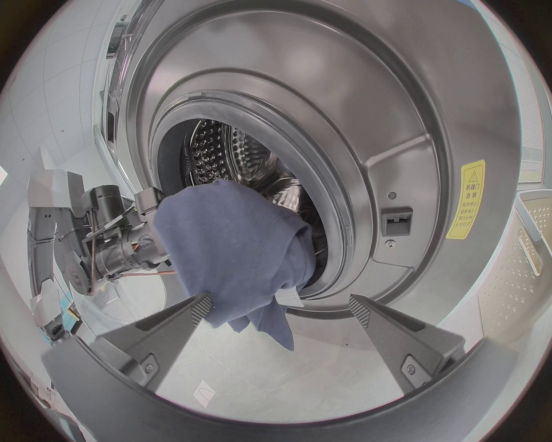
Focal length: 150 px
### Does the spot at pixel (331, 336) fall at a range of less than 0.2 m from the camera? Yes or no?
No.

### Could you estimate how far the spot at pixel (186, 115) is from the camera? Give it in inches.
4.0 in.

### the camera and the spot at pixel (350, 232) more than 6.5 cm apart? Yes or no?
Yes.

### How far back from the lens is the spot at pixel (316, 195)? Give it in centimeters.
10.3 cm.

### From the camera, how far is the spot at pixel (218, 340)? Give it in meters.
0.506 m.

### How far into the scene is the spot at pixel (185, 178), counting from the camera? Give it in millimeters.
259 mm.

